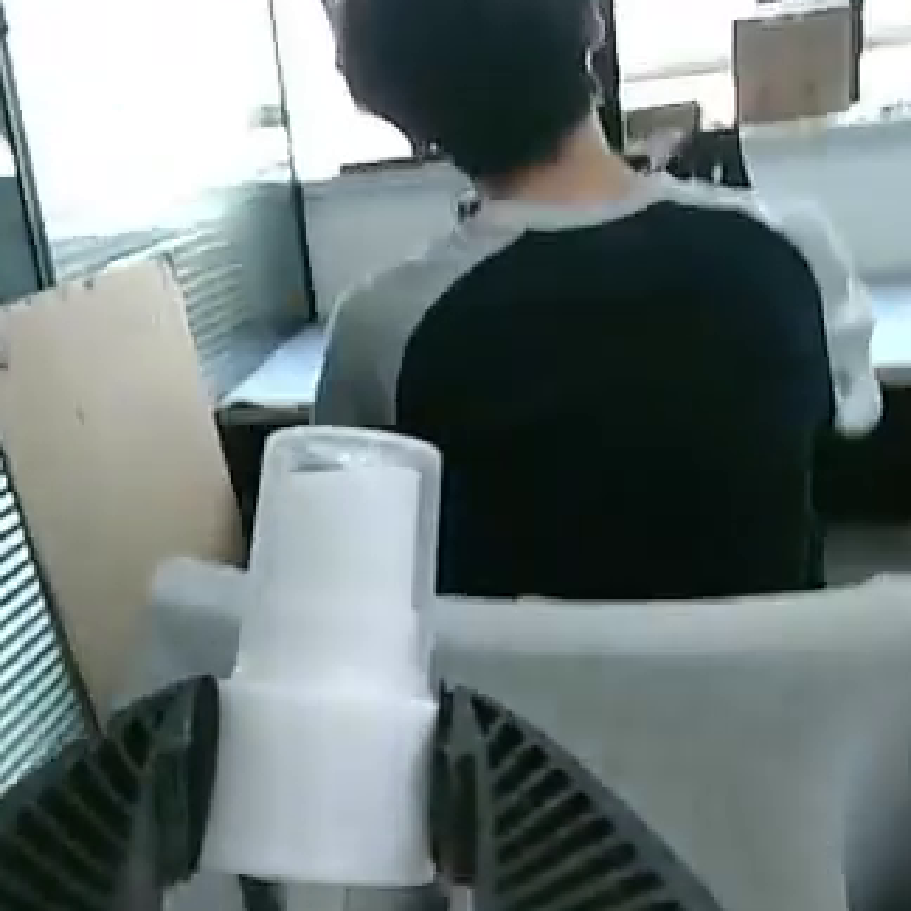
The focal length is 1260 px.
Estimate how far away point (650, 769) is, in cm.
62.6
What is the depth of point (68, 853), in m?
0.102
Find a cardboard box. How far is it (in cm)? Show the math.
Pixel: (797, 43)
Opposite edges: (735, 63), (853, 52)
Size in pixels = √((853 − 735)² + (63 − 52)²) = 119 px
Actual size ≈ 19.5 cm
Depth = focal length × actual size ÷ size in pixels = 1260 × 19.5 ÷ 119 = 206.5 cm
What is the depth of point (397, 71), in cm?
88.3
